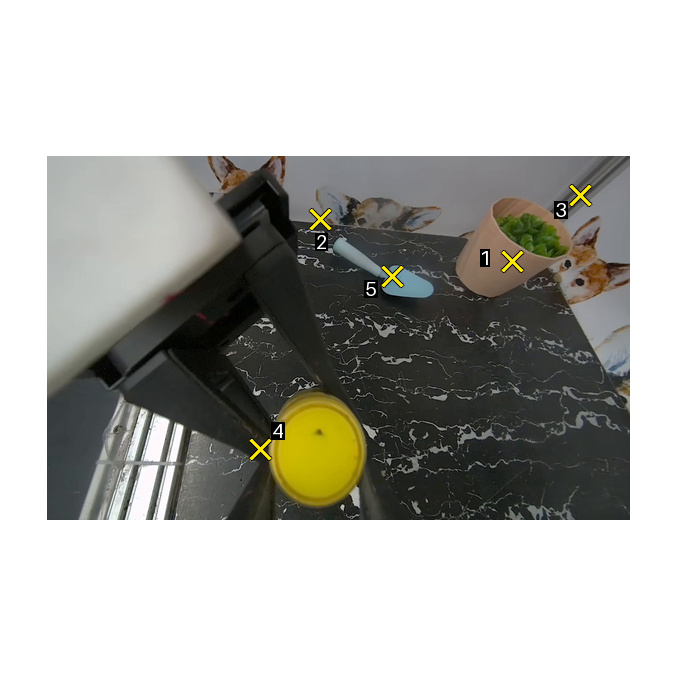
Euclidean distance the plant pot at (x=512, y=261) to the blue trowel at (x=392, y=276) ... 7.1 inches
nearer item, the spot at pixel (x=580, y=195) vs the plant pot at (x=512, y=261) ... the plant pot at (x=512, y=261)
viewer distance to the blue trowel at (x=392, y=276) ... 18.0 inches
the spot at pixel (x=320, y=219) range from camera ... 21.6 inches
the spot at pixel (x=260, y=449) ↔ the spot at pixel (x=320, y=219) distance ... 21.4 inches
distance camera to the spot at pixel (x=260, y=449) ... 3.7 inches
